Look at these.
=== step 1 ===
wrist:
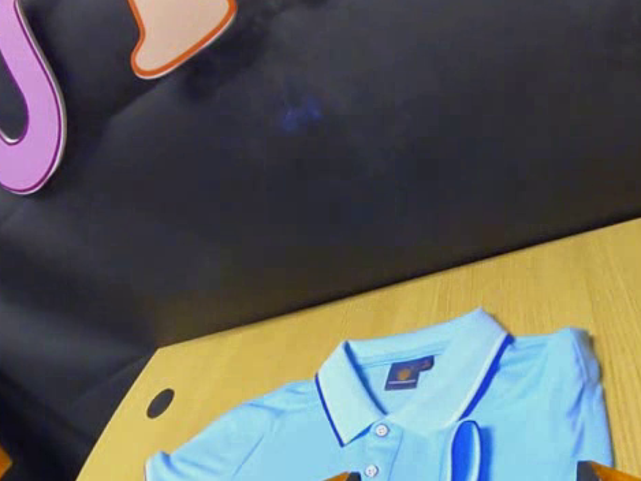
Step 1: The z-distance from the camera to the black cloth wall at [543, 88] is 0.30 m.
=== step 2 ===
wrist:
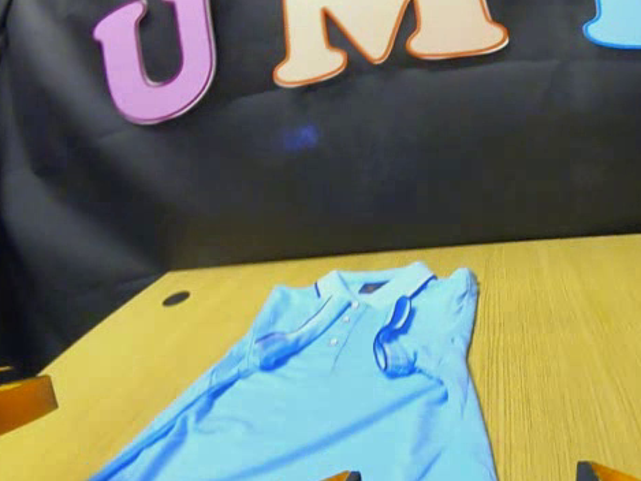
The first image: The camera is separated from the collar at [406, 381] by 0.33 m.
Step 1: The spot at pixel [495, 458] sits 0.22 m from the camera.
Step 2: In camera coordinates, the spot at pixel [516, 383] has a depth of 0.34 m.
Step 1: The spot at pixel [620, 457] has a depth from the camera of 0.17 m.
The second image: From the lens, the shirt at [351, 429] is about 0.35 m away.
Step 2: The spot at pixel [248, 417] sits 0.40 m from the camera.
